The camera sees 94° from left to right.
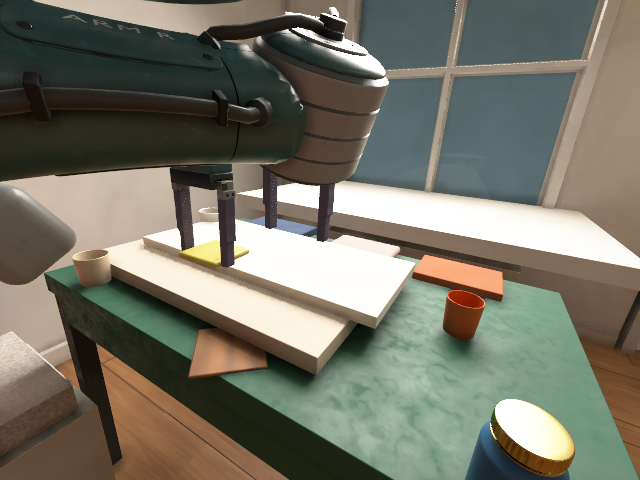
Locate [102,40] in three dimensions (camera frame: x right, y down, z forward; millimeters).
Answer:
(-79, -73, 108)

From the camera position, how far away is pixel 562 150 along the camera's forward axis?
5.356 feet

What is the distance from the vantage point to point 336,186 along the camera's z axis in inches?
81.57

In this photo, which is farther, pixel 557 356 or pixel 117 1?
pixel 117 1

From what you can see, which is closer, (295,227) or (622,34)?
(295,227)

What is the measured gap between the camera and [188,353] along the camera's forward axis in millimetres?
503

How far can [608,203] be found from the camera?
1669 millimetres

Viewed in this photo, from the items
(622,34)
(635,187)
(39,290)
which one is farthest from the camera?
(635,187)

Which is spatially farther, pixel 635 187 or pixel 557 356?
pixel 635 187

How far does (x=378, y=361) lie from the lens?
51.1 centimetres

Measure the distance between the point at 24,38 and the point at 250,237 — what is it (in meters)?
0.800

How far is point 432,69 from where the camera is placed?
1840 mm

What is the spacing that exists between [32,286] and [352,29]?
2.334m

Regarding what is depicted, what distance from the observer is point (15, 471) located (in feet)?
2.196

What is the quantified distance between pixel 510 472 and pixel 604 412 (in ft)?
1.065

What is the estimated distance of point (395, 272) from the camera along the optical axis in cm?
70.7

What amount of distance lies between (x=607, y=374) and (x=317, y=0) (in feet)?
9.839

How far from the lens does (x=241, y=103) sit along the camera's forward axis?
0.445 ft

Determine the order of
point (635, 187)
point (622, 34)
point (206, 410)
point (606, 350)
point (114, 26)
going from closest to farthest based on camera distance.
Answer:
1. point (114, 26)
2. point (206, 410)
3. point (622, 34)
4. point (635, 187)
5. point (606, 350)

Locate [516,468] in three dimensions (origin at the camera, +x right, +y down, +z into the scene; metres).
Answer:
(0.166, 0.193, 0.249)

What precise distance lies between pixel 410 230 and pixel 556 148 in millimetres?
1231

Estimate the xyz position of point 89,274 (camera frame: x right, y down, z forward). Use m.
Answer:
(-0.527, 0.079, 0.675)

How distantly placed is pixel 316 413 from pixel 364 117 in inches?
15.46
